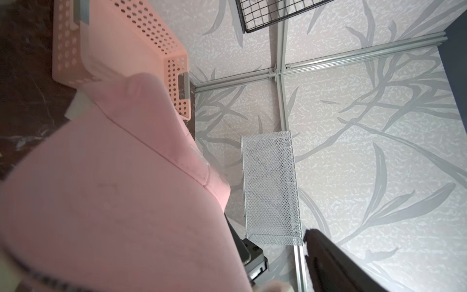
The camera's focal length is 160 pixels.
<question>Tell me the horizontal and vertical moves to align the end effector with the pink basket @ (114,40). Report lengths in centimetres.</question>
<answer>25.5 cm to the left, then 11.8 cm up</answer>
<question>L/R offset to the pink baseball cap from the tips? Report lengths in centimetres.</question>
<answer>3.8 cm to the left</answer>
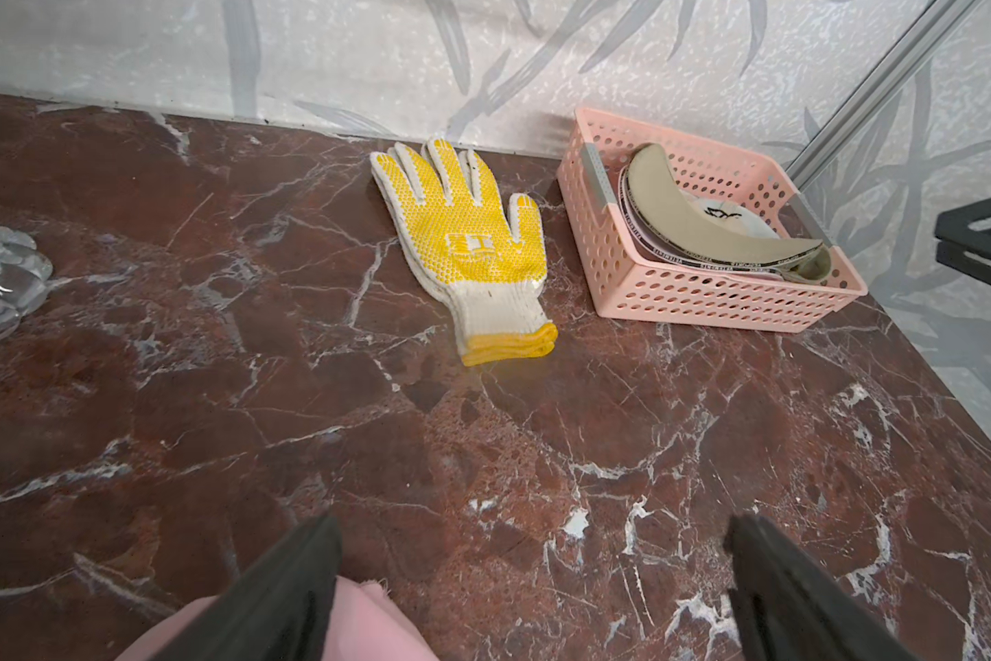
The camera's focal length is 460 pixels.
<question>L/R offset to the basket @ (637,290) from the tips? Report lengths in centimetres.</question>
<answer>9.1 cm to the right</answer>
